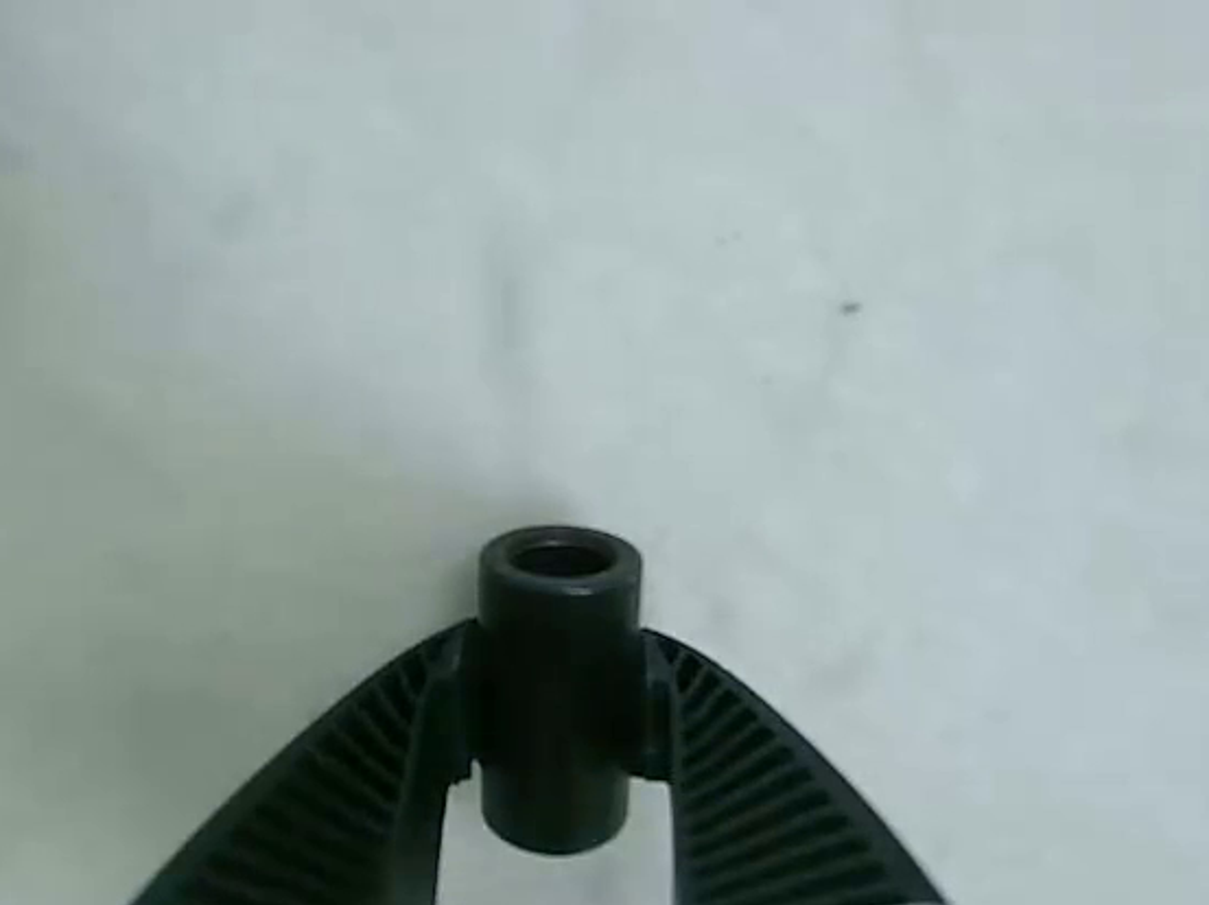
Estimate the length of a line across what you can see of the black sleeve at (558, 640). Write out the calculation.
Real size ≈ 4.4 cm
Endpoints: (558, 525), (558, 853)
Apparent size = 853 − 525 = 328 px
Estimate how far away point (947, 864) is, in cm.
17.5
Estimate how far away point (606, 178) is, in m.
0.134
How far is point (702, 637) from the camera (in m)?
0.157
